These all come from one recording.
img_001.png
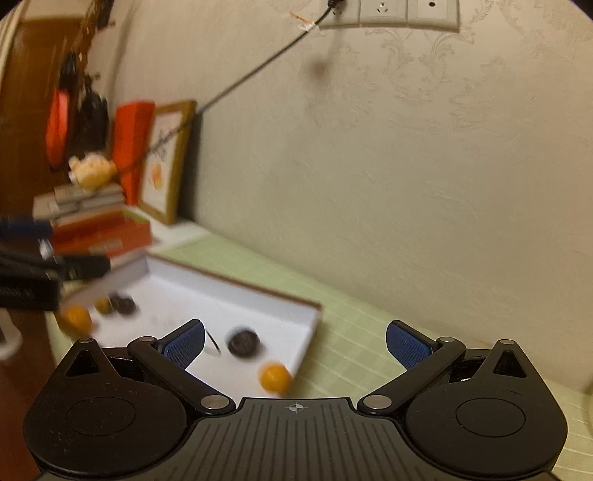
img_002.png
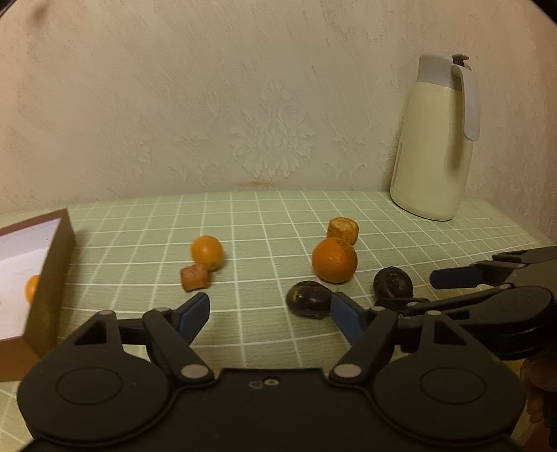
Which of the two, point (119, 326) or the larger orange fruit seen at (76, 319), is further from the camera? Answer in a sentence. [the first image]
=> The more distant is point (119, 326).
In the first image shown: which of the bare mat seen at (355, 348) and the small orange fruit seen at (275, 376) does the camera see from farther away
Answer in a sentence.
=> The bare mat is the more distant one.
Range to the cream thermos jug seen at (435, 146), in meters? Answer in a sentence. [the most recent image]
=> I'd say 0.314 m.
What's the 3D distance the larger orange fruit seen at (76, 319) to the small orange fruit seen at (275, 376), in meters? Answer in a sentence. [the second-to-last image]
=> My estimate is 0.271 m.
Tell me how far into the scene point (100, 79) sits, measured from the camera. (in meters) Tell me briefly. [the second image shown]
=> About 0.291 m.
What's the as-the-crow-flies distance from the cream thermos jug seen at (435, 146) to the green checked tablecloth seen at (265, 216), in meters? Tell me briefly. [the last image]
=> Approximately 0.276 m.
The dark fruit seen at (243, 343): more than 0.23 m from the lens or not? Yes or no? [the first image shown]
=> Yes.
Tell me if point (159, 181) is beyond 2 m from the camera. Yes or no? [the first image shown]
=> No.
